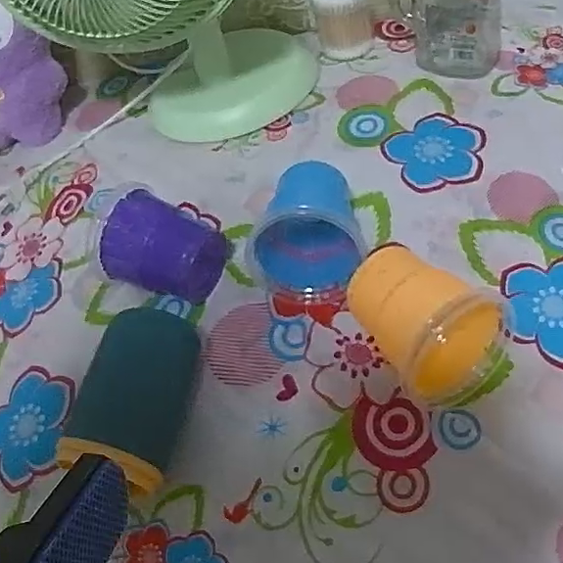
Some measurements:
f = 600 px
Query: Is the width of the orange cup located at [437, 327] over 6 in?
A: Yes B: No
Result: B
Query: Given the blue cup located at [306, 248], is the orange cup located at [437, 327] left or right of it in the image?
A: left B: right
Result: B
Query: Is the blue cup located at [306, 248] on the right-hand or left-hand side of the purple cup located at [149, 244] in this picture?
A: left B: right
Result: B
